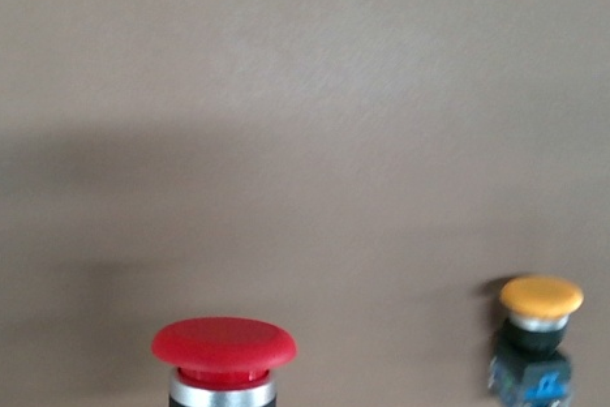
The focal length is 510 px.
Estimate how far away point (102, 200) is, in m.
0.262
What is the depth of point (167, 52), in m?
0.243
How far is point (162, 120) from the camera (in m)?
0.252
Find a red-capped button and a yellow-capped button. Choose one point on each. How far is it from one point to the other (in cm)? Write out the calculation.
Red-capped button: at (222, 352), depth ≈ 12.9 cm
Yellow-capped button: at (532, 296), depth ≈ 26.9 cm
Gap in the image plane ≈ 15.6 cm
Depth gap = 26.9 - 12.9 = 14.0 cm
Total distance = √(gap in the image plane² + depth gap²) = √(15.6² + 14.0²) = 21.0 cm
